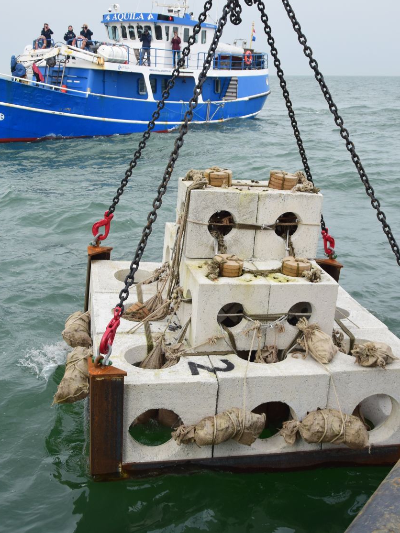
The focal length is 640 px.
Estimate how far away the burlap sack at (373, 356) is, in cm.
543.8
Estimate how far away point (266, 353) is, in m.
5.766
